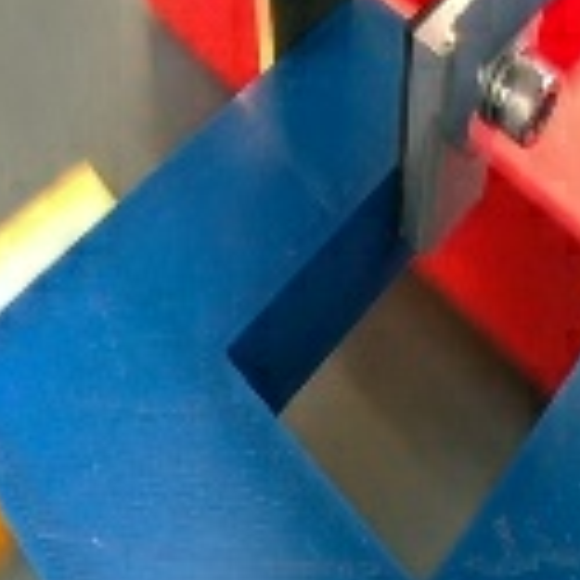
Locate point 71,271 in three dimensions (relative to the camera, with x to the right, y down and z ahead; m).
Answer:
(-0.038, -0.002, 0.130)

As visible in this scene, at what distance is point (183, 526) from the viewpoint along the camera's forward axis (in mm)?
108

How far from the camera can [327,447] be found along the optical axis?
8.03 inches

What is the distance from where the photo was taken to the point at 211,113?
26.8 cm

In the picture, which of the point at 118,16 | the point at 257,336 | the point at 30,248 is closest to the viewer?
the point at 257,336

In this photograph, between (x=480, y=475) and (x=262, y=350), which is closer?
(x=262, y=350)

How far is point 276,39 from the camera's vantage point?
15.2 centimetres

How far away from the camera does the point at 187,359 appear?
0.121 m

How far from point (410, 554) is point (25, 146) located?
6.86 inches

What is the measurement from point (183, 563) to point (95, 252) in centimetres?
4.8

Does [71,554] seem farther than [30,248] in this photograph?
No

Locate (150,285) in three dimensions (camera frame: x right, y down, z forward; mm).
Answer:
(-24, -1, 128)

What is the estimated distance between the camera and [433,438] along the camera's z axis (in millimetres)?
203

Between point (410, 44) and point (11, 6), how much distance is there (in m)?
0.234

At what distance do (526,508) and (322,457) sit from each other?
0.100 meters

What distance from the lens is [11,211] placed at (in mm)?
252

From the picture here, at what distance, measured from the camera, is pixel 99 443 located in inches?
4.51

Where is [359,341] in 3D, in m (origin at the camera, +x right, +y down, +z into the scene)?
(0.021, 0.012, 0.219)

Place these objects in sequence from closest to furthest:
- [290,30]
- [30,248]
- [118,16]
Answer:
1. [290,30]
2. [30,248]
3. [118,16]

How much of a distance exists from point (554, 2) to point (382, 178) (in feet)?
0.378

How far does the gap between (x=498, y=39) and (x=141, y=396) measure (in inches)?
2.93

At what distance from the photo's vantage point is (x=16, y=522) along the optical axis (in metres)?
0.110

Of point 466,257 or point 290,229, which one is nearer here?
point 290,229
